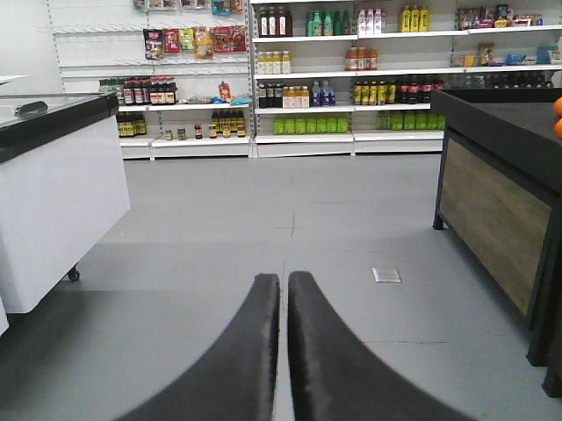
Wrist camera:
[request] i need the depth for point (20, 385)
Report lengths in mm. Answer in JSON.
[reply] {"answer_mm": 1401}
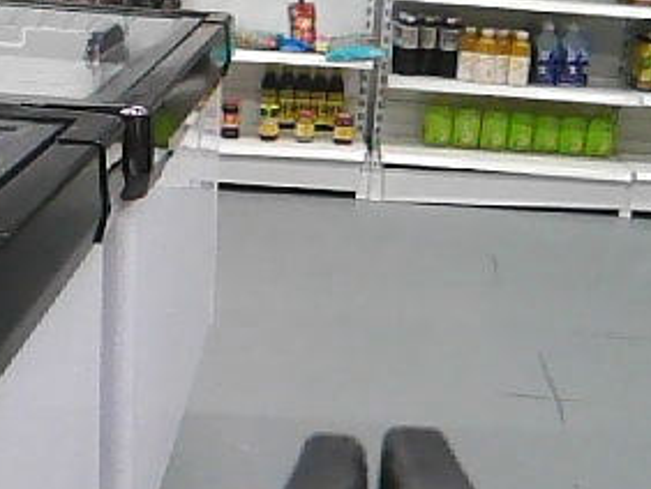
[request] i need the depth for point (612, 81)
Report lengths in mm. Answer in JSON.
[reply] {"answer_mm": 4146}
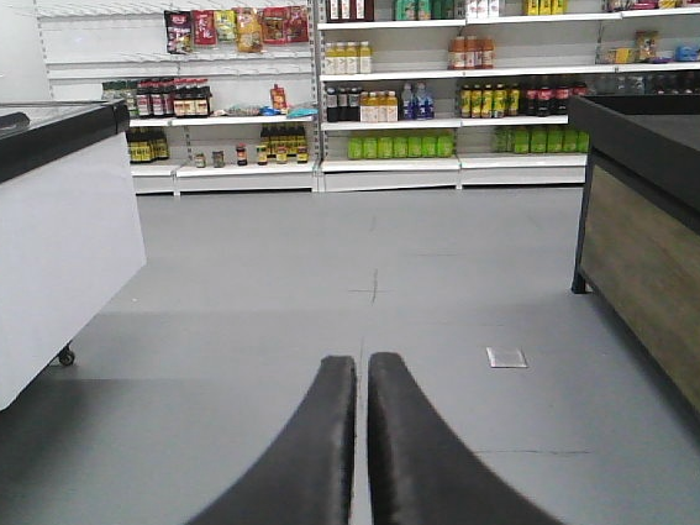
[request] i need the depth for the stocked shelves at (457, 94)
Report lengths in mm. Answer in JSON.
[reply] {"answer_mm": 4010}
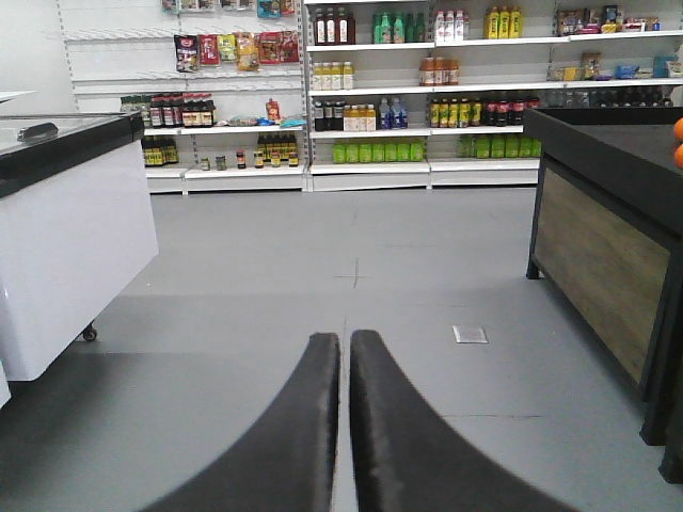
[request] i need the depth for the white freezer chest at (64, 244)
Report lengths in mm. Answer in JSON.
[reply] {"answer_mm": 1349}
